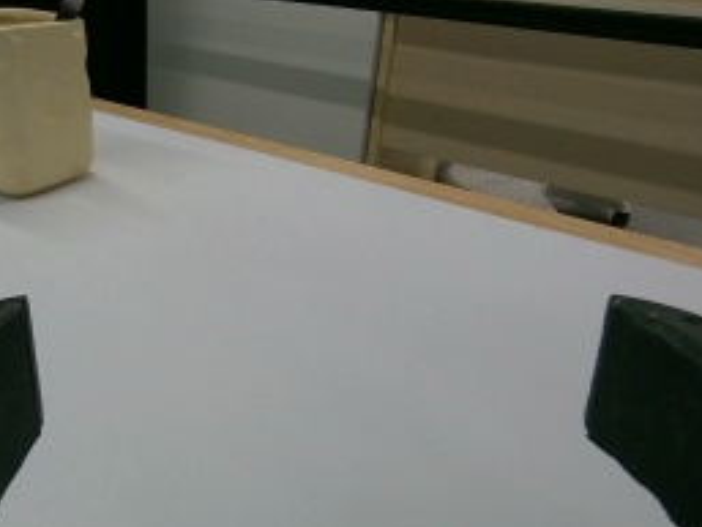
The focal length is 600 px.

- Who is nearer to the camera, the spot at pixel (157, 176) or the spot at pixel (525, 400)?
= spot at pixel (525, 400)
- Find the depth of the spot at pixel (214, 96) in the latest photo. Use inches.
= 67.3
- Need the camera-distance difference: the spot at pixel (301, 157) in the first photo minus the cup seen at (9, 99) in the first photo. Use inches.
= 9.1
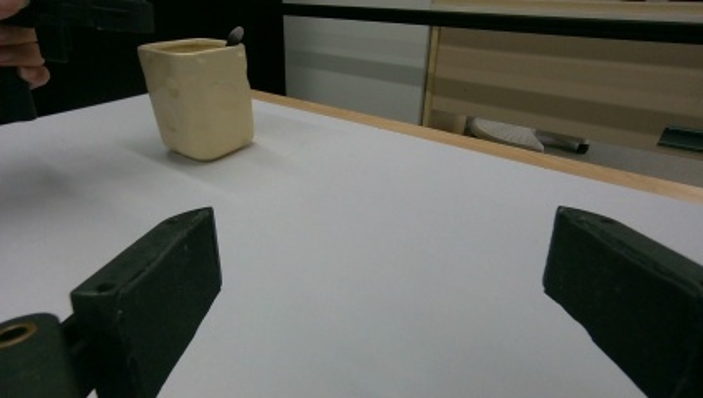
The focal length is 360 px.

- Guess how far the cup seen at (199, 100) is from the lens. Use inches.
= 13.4
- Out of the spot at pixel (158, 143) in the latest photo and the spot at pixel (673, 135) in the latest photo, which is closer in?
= spot at pixel (158, 143) in the latest photo
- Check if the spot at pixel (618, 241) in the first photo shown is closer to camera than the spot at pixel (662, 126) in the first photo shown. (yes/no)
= yes
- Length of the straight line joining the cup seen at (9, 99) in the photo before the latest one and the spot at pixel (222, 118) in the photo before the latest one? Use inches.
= 56.7
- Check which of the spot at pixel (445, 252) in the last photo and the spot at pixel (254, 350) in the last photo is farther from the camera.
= spot at pixel (445, 252) in the last photo
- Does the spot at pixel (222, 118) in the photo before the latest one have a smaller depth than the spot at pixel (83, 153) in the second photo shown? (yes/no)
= no
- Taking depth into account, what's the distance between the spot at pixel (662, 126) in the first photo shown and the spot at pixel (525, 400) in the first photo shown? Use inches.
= 49.1
